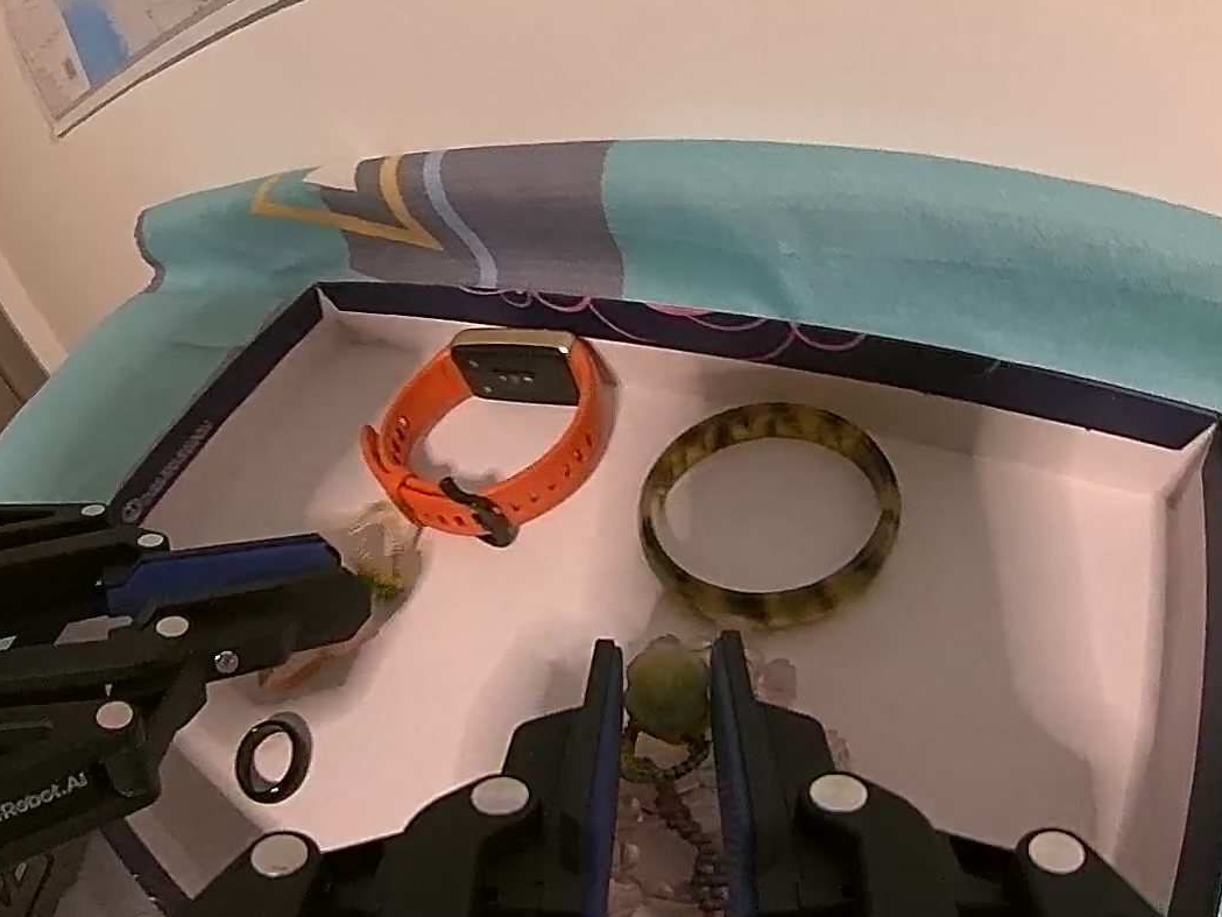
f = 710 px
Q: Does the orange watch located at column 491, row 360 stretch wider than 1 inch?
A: Yes.
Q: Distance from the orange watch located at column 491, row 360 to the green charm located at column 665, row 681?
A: 4.7 inches.
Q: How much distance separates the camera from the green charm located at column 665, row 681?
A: 4.8 inches.
